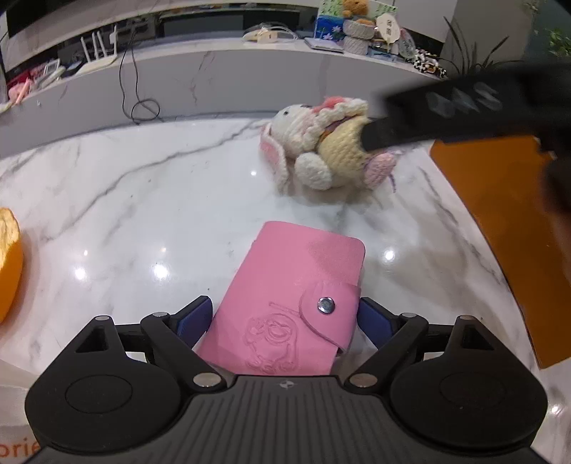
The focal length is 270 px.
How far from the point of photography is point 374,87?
1.05 m

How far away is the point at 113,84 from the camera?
80.6cm

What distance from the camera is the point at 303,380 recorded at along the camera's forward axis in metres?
0.06

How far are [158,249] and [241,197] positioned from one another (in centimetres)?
8.1

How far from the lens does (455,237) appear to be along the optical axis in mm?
221

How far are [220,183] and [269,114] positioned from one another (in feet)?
3.27

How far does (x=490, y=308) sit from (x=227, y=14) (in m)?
1.81

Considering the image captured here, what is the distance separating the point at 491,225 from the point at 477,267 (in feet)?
0.17

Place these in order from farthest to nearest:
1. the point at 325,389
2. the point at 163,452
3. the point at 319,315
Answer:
1. the point at 319,315
2. the point at 325,389
3. the point at 163,452

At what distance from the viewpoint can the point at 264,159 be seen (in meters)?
0.25

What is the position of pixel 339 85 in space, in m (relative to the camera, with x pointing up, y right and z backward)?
(0.683, 0.236, -1.029)

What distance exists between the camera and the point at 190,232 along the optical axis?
0.635 ft

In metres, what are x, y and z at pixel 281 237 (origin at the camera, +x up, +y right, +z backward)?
(0.001, -0.004, -0.164)

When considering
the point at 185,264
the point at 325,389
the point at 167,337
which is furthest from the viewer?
the point at 185,264

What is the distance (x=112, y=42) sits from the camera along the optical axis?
0.77 m

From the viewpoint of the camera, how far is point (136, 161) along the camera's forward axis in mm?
238

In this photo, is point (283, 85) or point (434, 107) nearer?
point (434, 107)

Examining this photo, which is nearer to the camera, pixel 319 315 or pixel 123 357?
pixel 123 357

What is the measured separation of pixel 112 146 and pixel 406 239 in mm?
331

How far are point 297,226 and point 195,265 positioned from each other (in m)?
0.08

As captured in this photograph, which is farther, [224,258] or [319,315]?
[224,258]

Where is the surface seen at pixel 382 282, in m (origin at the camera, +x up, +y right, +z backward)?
(-0.032, 0.069, -0.184)

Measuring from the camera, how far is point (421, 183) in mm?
261
